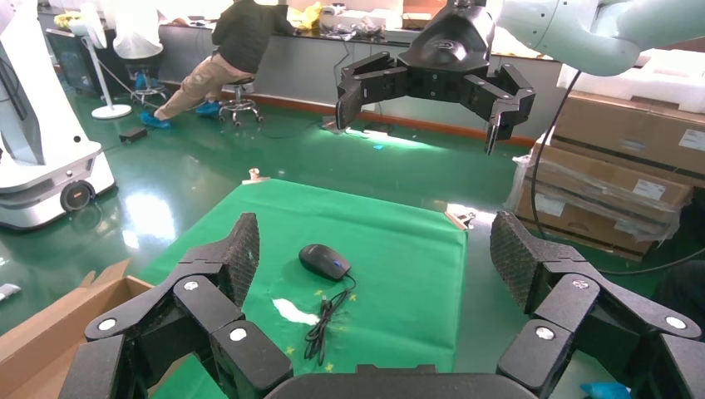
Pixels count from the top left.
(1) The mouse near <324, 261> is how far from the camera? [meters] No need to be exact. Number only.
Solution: 0.68
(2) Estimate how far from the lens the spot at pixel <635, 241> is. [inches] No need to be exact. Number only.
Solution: 69
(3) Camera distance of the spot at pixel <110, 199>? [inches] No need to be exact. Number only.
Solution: 89
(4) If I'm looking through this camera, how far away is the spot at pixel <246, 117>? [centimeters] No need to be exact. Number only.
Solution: 347
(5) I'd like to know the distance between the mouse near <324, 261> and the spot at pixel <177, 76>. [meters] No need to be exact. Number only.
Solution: 3.89
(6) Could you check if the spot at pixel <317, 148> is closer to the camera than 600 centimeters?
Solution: yes
